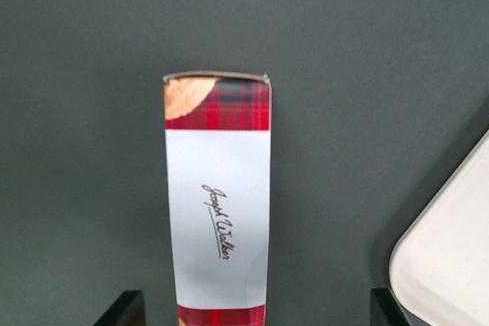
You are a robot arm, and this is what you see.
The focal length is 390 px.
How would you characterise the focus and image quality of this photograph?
The image is slightly soft and grainy, although the main objects remain clearly discernible.
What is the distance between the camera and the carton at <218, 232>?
14.9 cm.
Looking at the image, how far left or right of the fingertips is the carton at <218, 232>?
1.3 cm to the left.
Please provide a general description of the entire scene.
A narrow box with a pale label panel and red plaid ends lies on a plain dark grey surface. Part of a white object with a rounded corner is visible at the right edge. Dark gripper tips appear along the bottom of the photo.
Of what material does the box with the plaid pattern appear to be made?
Printed cardboard
